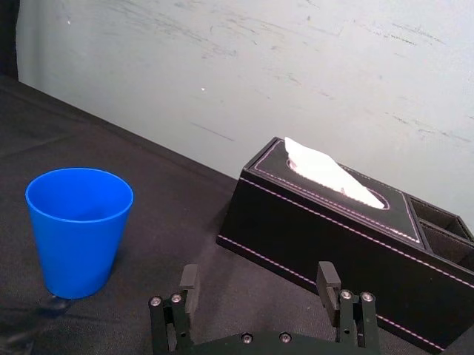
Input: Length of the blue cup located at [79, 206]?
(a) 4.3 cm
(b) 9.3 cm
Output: (b)
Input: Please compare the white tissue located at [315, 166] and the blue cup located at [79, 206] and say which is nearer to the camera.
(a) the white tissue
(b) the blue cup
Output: (b)
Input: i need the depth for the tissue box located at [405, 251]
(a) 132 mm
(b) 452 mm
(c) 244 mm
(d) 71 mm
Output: (c)
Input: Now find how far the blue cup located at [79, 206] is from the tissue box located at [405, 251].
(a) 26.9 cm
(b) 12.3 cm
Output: (a)
